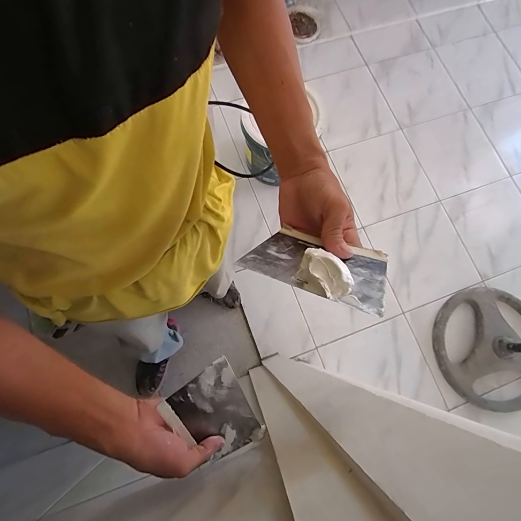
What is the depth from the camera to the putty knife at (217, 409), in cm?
39.4
